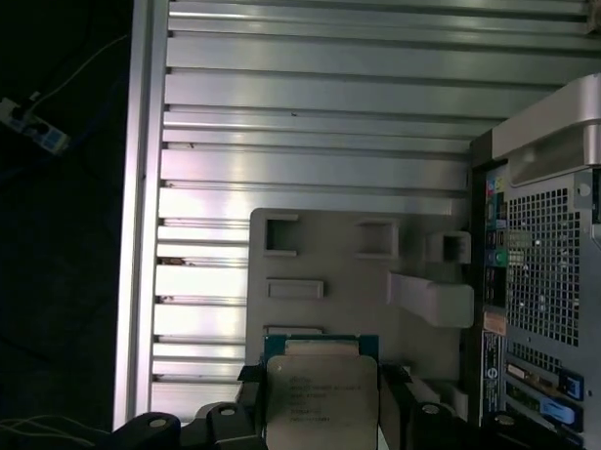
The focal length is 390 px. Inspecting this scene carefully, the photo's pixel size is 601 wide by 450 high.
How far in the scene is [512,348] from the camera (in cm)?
33.6

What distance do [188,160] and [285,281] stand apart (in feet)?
0.526

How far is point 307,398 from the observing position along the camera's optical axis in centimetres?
14.1

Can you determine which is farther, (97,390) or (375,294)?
(97,390)

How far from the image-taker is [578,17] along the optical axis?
424 mm

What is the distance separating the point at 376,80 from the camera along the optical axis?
41.1 cm

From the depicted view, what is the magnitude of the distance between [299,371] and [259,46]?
0.363 metres

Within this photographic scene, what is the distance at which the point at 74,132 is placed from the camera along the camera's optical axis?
3.963ft

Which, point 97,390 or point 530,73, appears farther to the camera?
point 97,390

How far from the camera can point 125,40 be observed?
4.053ft

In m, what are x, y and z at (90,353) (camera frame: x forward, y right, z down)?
(1.174, -0.649, 0.399)

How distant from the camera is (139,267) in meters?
0.393

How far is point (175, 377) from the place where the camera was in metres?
0.390

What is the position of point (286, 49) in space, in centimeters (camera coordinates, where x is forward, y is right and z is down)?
(40.9, -1.4, -18.5)

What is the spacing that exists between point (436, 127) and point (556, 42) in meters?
0.166

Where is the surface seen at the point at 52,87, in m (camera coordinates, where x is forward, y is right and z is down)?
(1.218, -0.788, -0.437)

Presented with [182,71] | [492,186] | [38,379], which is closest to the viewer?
[492,186]

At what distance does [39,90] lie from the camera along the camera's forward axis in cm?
121.7

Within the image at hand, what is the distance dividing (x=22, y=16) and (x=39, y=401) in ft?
4.015

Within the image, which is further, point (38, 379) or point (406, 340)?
point (38, 379)

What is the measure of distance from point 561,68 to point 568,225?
242 millimetres

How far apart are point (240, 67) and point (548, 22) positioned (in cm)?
33.8

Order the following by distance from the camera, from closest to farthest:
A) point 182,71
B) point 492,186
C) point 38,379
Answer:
point 492,186
point 182,71
point 38,379
